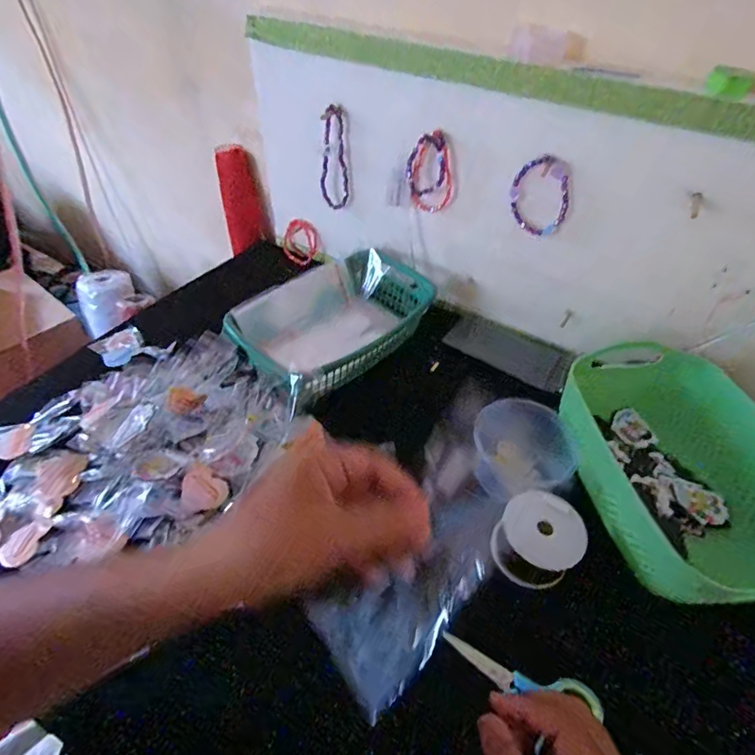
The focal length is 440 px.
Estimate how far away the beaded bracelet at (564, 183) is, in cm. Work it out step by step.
Opposite edges: (543, 154), (543, 237)
Real size ≈ 8.9 cm
Size in the image = 237 - 154 = 83 px
Distance = focal length · real size / size in the image = 440 · 8.9 / 83 = 47.2 cm
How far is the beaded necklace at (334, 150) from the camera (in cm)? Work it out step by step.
Opposite edges: (335, 103), (334, 210)
Real size ≈ 13.7 cm
Size in the image = √((335 - 334)² + (210 - 103)²) = 107 px
Distance = focal length · real size / size in the image = 440 · 13.7 / 107 = 56.3 cm
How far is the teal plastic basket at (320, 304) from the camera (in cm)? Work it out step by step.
Opposite edges: (254, 366), (420, 273)
Real size ≈ 23.7 cm
Size in the image = √((420 - 254)² + (366 - 273)²) = 190 px
Distance = focal length · real size / size in the image = 440 · 23.7 / 190 = 54.9 cm
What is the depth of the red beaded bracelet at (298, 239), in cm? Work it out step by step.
Opposite edges: (300, 218), (300, 266)
Real size ≈ 7.3 cm
Size in the image = 266 - 218 = 48 px
Distance = focal length · real size / size in the image = 440 · 7.3 / 48 = 66.9 cm
